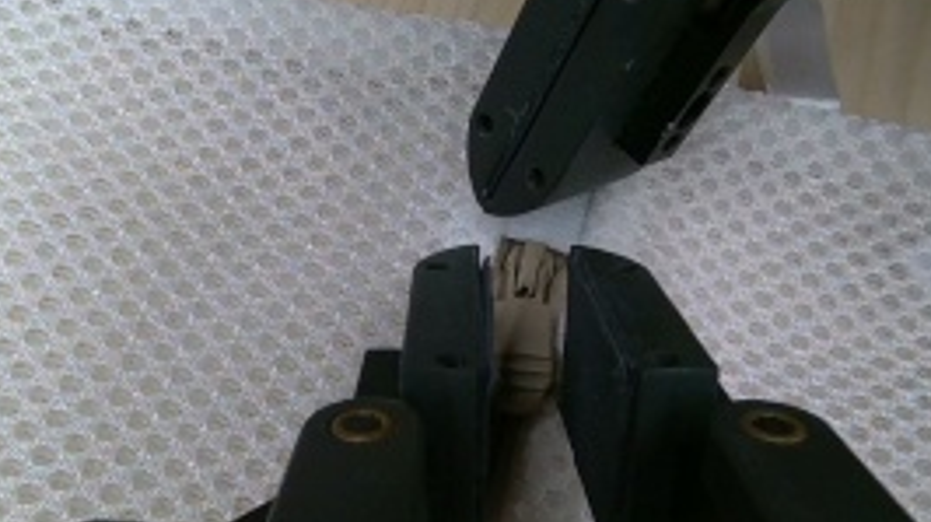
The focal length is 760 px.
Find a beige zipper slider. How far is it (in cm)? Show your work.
Position in the image: (526, 320)
Opposite edges: (528, 243), (528, 415)
Size in the image = 415 − 243 = 172 px
Real size ≈ 2.4 cm
Depth = focal length × real size / size in the image = 760 × 2.4 / 172 = 10.6 cm
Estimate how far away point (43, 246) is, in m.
0.11
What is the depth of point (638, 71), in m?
0.09
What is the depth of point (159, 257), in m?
0.11
